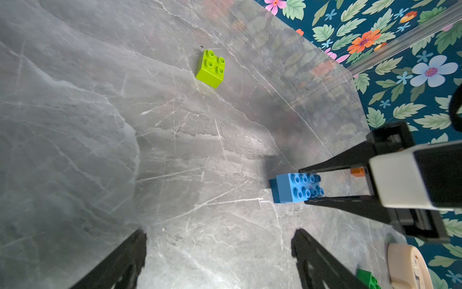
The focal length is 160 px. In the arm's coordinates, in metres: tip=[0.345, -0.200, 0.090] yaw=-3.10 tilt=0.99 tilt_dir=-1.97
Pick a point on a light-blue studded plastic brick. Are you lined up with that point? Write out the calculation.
Light-blue studded plastic brick: pixel (294, 188)
Going straight down, the gripper lands at: (180, 229)
Error right in the picture ≈ 0.123 m
Error up in the picture ≈ 0.039 m
Picture right, in the arm's axes = (cos(yaw), sin(yaw)) = (cos(-3.10), sin(-3.10)) = (-0.999, -0.042)
Picture up, in the arm's axes = (-sin(yaw), cos(yaw)) = (0.042, -0.999)
Move = error right * picture right + error up * picture up = 0.123 * (-0.999, -0.042) + 0.039 * (0.042, -0.999) = (-0.121, -0.044) m
Target = tip + move = (0.345, -0.200) + (-0.121, -0.044) = (0.224, -0.244) m
Length of the move = sqrt((-0.121)^2 + (-0.044)^2) = 0.129 m
Lined up (within 0.02 m)? 0.129 >= 0.02, so no
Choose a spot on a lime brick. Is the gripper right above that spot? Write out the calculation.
Lime brick: pixel (210, 63)
Going straight down, the gripper lands at: (180, 229)
Error right in the picture ≈ 0.011 m
Error up in the picture ≈ 0.176 m
Picture right, in the arm's axes = (cos(yaw), sin(yaw)) = (cos(-3.10), sin(-3.10)) = (-0.999, -0.042)
Picture up, in the arm's axes = (-sin(yaw), cos(yaw)) = (0.042, -0.999)
Move = error right * picture right + error up * picture up = 0.011 * (-0.999, -0.042) + 0.176 * (0.042, -0.999) = (-0.004, -0.176) m
Target = tip + move = (0.345, -0.200) + (-0.004, -0.176) = (0.341, -0.376) m
Length of the move = sqrt((-0.004)^2 + (-0.176)^2) = 0.176 m
Lined up (within 0.02 m)? 0.176 >= 0.02, so no
